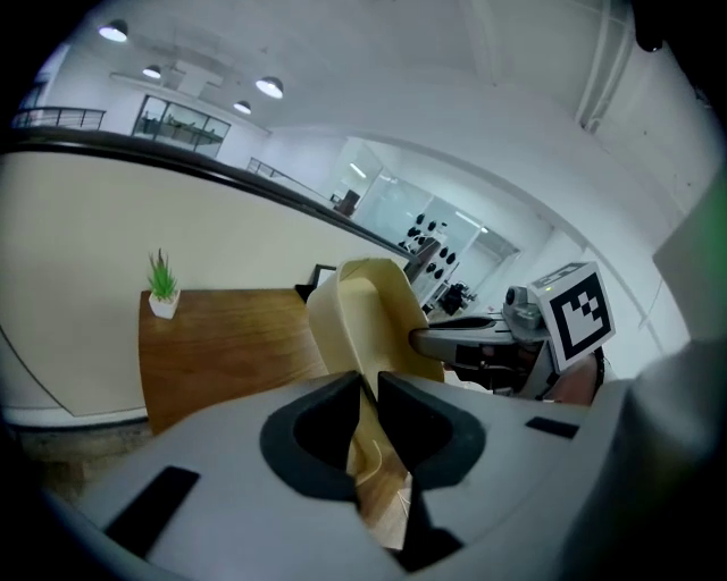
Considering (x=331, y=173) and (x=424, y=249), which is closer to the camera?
(x=424, y=249)

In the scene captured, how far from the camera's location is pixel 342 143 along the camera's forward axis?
260.3 cm

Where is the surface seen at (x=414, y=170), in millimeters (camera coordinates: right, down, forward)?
(1103, -2664, 3375)

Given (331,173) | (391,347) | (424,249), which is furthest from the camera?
(331,173)

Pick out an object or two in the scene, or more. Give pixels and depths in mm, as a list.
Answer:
- thin wall (360, 339): 157 mm

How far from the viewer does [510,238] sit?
99.29 inches

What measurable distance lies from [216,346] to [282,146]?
540.7cm

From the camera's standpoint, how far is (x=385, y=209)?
389.5cm

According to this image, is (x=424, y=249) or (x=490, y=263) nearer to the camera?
(x=424, y=249)

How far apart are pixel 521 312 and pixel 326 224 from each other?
51.9 cm

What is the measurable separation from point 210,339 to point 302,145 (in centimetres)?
458.7

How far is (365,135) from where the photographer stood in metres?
2.115

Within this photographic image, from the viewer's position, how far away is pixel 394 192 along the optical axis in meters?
3.789

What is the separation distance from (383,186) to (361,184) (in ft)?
1.850

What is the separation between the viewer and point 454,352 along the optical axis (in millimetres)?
136

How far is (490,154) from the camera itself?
1214mm

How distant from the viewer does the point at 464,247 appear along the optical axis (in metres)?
3.092

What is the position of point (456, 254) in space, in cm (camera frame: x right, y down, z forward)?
(180.9, -66.3, 316.1)
